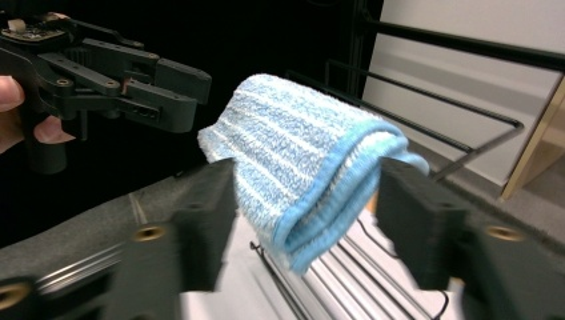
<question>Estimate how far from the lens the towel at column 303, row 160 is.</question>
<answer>0.145 meters from the camera.</answer>
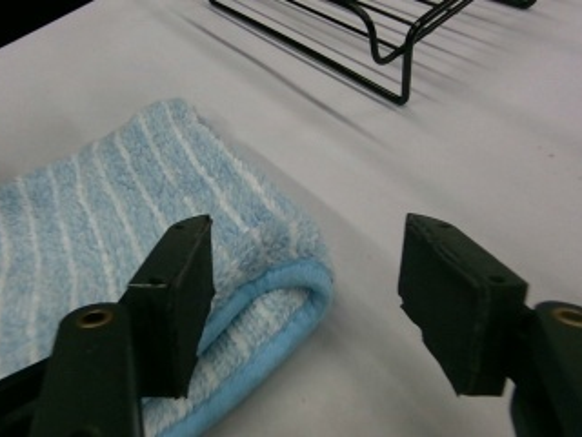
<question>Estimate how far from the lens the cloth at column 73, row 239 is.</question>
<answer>0.169 meters from the camera.</answer>
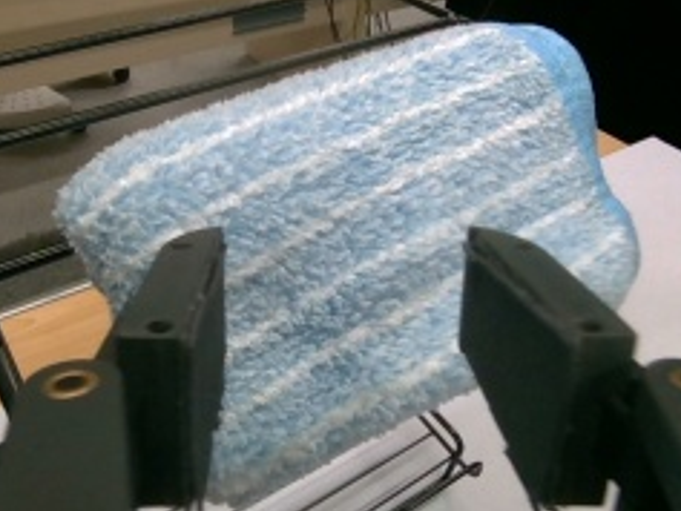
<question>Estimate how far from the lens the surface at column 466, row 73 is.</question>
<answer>0.167 meters from the camera.</answer>
